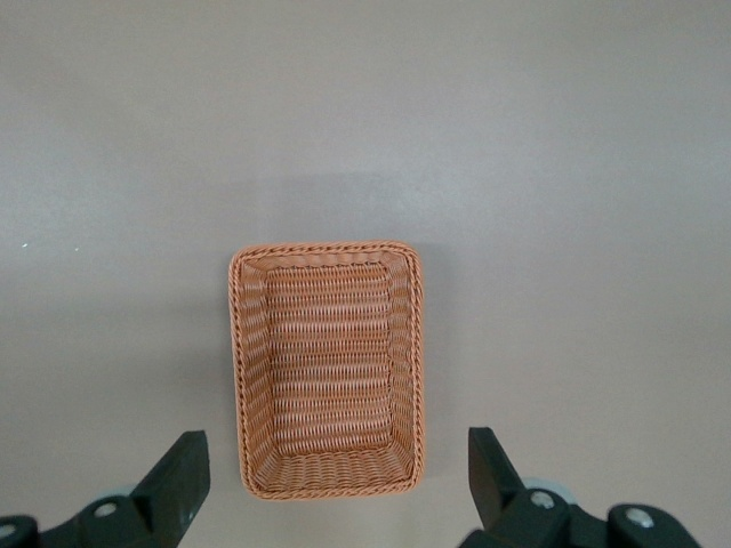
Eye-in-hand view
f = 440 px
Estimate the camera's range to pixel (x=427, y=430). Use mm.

Approximately 642 millimetres

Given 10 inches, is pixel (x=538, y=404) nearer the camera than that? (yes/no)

No

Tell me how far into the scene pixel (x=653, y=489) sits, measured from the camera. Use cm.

Approximately 66.4 centimetres

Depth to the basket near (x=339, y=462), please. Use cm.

Approximately 63.1 centimetres

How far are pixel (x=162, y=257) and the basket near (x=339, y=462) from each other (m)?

Approximately 0.381 metres

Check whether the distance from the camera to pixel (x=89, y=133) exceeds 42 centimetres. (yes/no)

Yes

